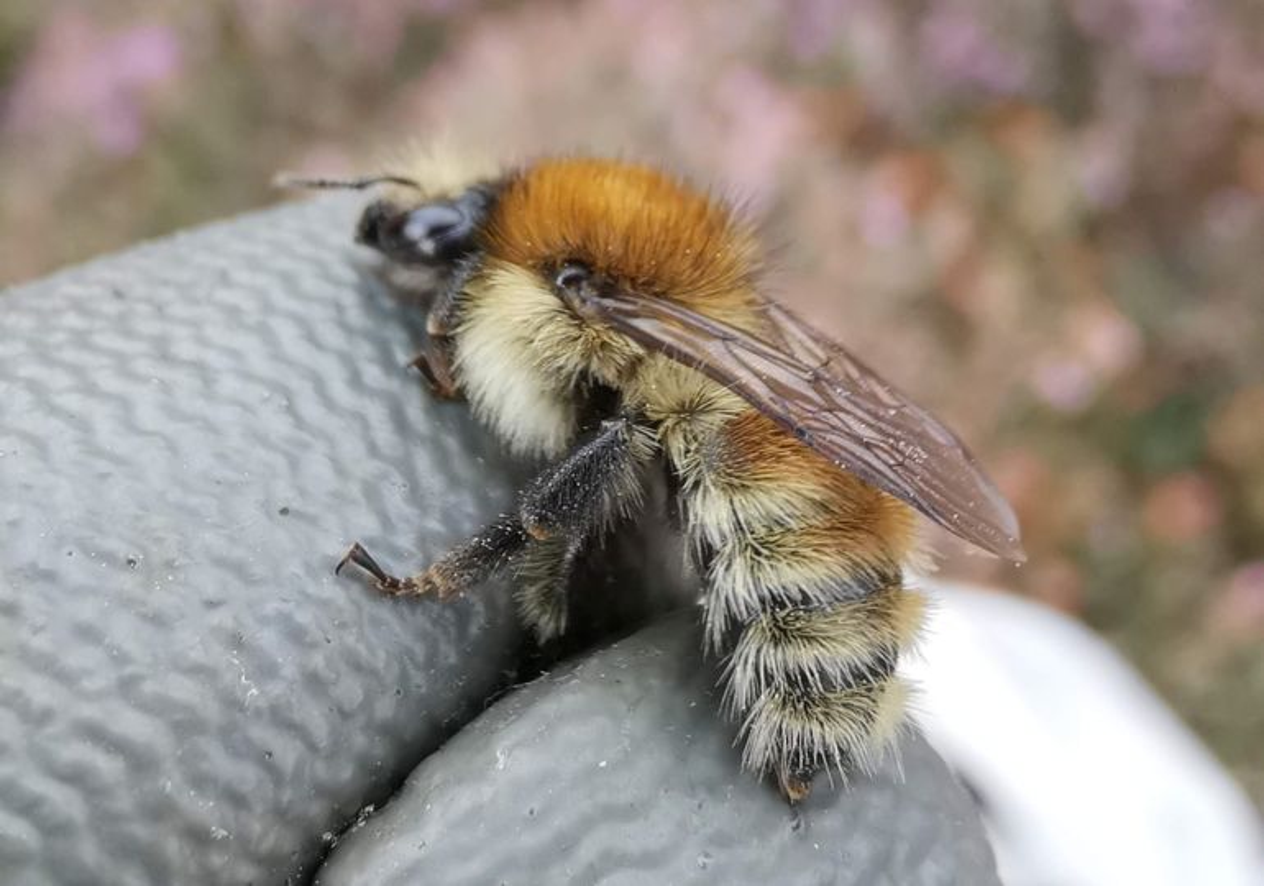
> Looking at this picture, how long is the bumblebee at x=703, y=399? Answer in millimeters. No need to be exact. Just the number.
16
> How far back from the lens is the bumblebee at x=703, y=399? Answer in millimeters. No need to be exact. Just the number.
43
